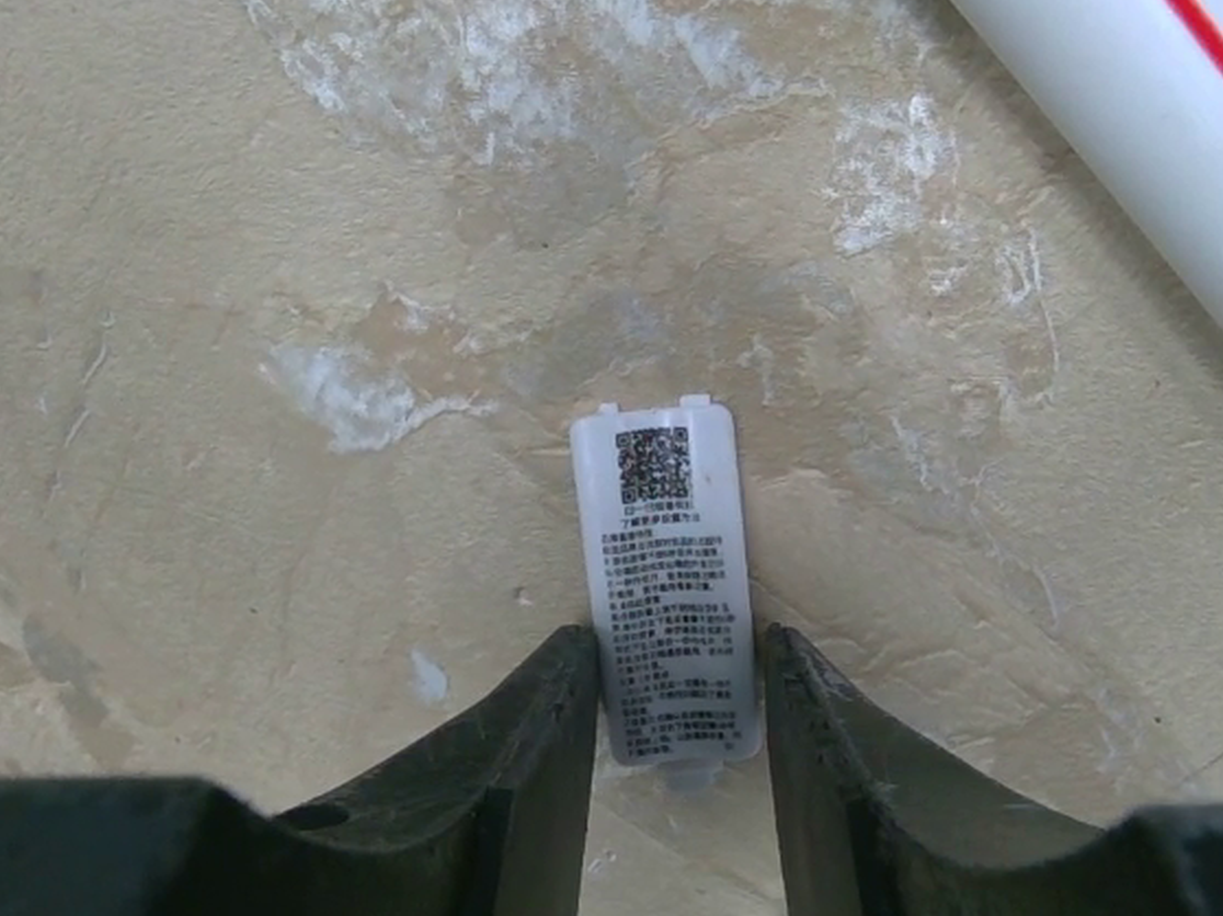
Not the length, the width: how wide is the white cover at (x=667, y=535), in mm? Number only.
24
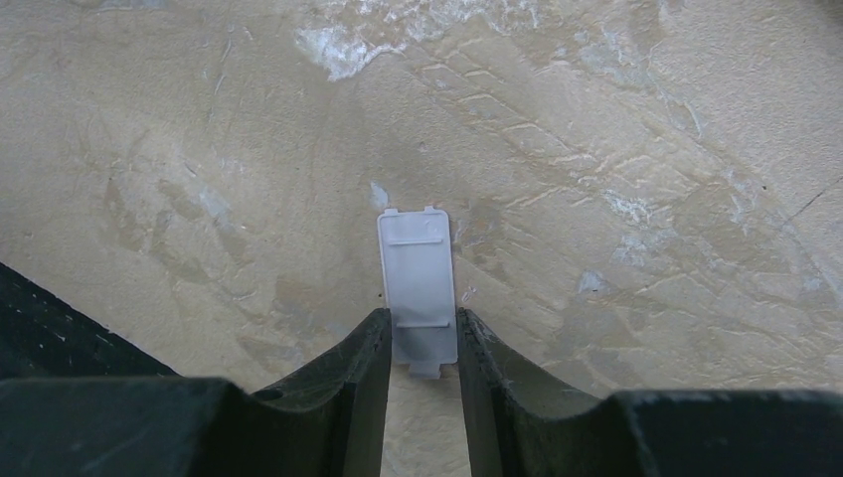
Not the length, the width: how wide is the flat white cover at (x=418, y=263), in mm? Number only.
24
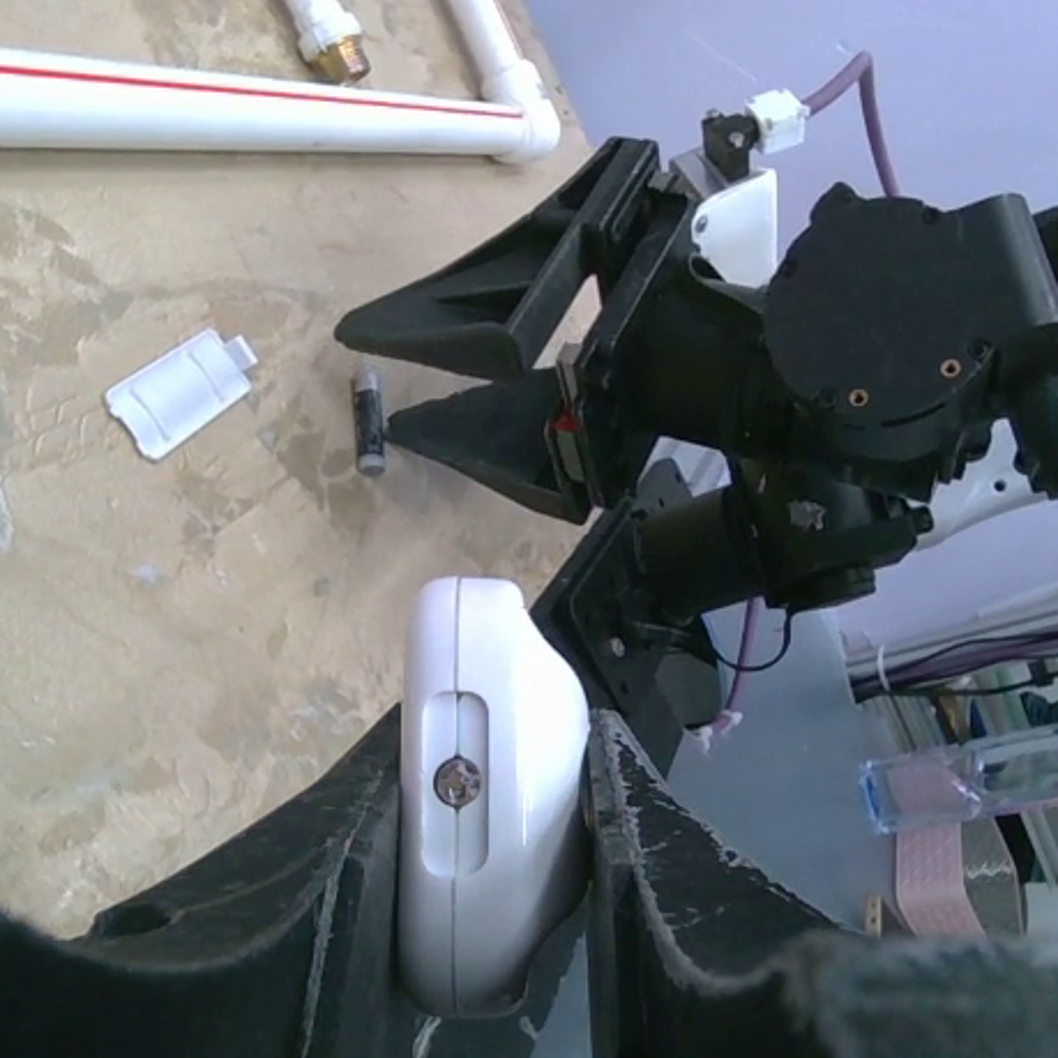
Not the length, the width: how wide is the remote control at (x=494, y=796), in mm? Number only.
21
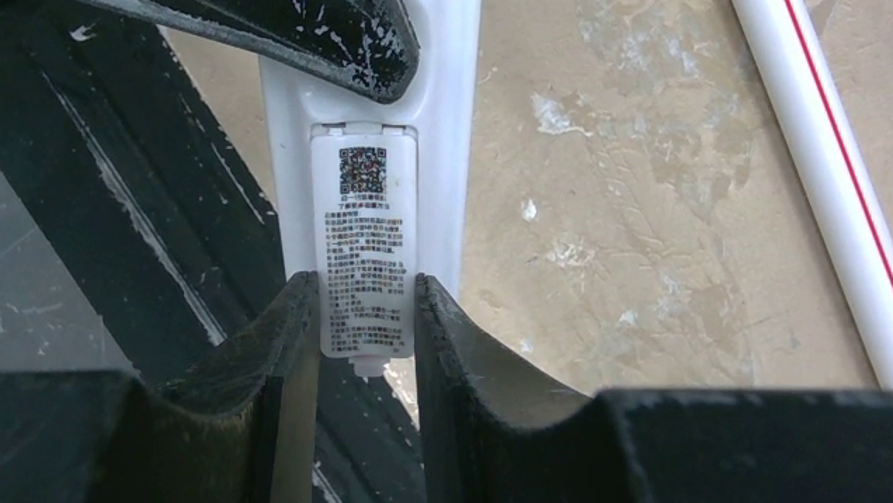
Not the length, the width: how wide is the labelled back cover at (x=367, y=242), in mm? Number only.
23
